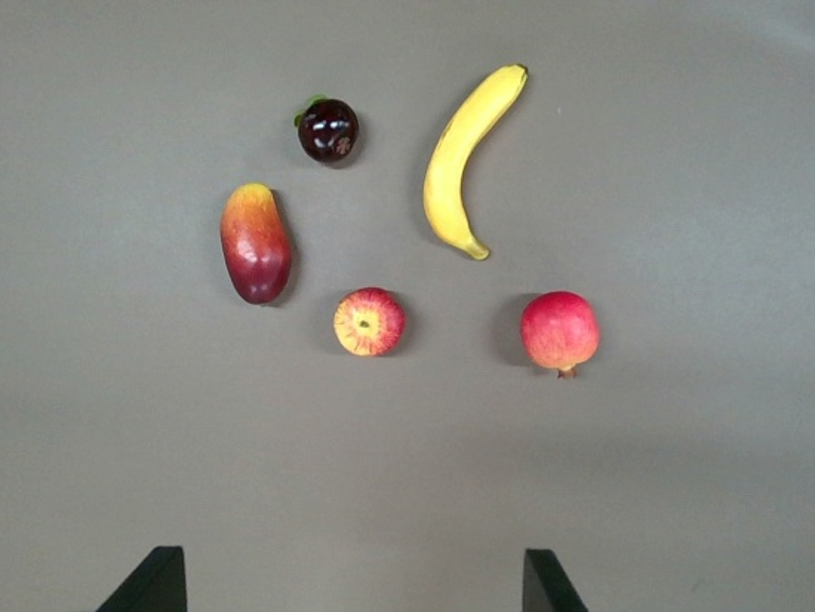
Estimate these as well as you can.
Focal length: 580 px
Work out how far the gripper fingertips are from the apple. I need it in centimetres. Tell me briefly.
About 40.9 cm from the apple.

